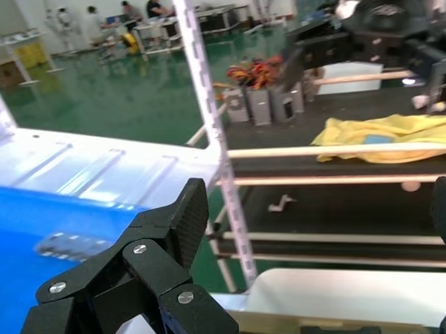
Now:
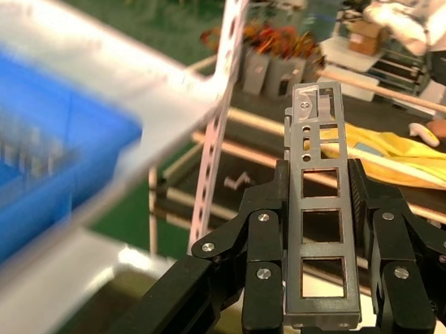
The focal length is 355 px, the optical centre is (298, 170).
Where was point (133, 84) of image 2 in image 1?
[153, 174]
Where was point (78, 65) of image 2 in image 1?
[113, 174]
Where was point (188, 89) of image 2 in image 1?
[197, 158]
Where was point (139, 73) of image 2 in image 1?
[155, 162]
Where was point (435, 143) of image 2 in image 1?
[442, 107]
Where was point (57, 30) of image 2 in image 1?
[92, 152]
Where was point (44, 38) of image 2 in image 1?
[85, 163]
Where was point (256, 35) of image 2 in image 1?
[249, 73]
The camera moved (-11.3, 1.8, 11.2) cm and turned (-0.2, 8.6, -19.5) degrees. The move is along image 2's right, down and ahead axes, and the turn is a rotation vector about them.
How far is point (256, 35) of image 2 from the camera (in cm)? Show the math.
In image 1: (249, 73)
Lens distortion: small
With the camera's turn undone = (249, 73) rotated by (0.2, -8.6, 19.5) degrees = (231, 49)
Parallax in x = 231 - 256 = -25 px
Pixels from centre = 231 - 298 = -67 px
Depth = (focal length · move right - pixels from centre · move ahead) / parallax = (355 · (-11.3) - (-67) · 11.2) / (-25) = (-4011.5 - (-750.4)) / (-25) = -3261.1 / (-25) = 130.4 cm
